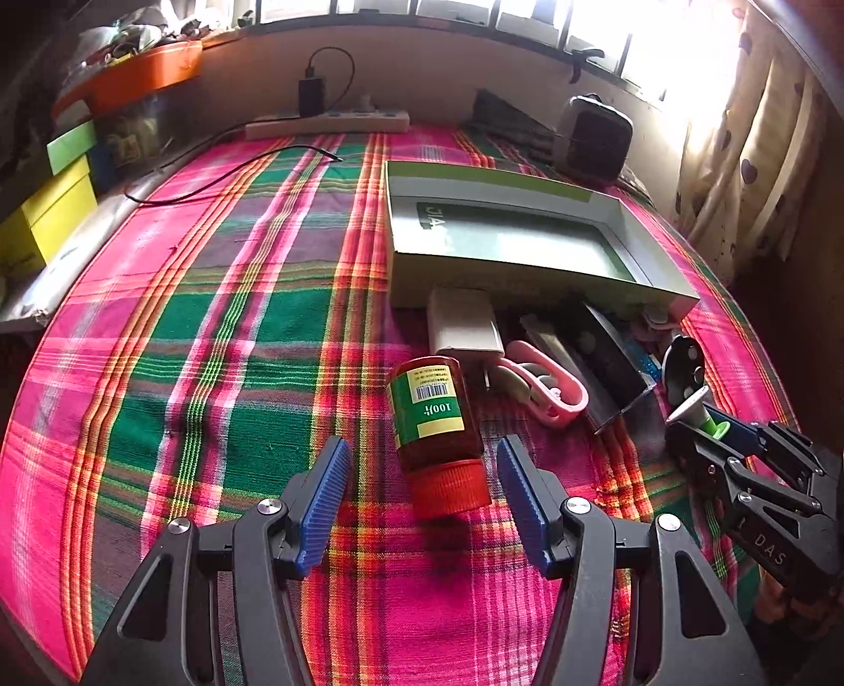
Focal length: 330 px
How far away from the viewer does the red-capped bottle at 435,429 sit?
Answer: 0.106 meters
the red-capped bottle at 435,429 how wide
Answer: 0.029 meters
Where along the depth axis is the power strip at 388,120, counting from the camera?
Answer: 0.389 meters
